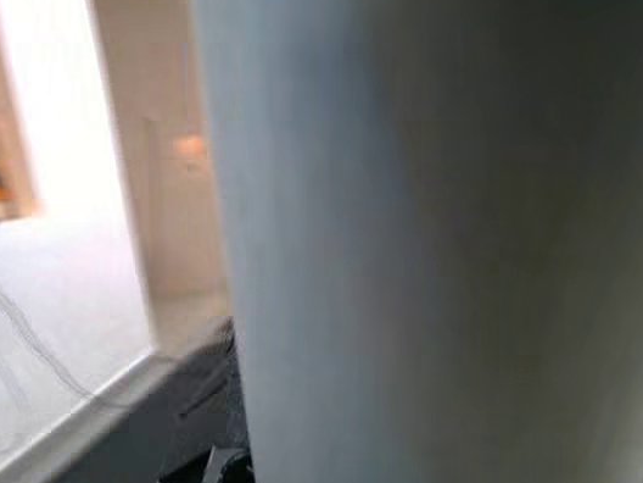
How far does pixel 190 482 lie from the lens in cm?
6.6

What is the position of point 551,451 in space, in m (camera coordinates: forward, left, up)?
(0.051, -0.025, -0.023)

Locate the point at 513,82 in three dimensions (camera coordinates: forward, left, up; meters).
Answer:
(0.041, -0.016, 0.013)

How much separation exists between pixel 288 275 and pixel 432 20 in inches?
1.07

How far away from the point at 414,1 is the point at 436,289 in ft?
0.08

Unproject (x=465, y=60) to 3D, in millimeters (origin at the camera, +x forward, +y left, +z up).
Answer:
(41, -12, 15)

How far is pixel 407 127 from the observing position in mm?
43

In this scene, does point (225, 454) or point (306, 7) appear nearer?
point (306, 7)

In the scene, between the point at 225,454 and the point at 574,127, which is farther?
the point at 225,454

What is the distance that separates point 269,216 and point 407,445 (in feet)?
0.09

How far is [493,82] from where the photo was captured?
41 mm

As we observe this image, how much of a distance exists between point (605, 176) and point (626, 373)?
21 mm

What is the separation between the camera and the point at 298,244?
0.162 feet

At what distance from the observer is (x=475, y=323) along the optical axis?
0.05 m

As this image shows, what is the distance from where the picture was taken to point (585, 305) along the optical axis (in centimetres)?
4.6

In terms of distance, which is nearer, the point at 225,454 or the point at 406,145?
the point at 406,145

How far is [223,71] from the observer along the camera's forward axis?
0.159 feet

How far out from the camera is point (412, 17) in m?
0.04

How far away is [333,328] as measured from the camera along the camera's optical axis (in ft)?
0.17

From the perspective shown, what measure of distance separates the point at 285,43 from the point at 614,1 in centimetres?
2.7
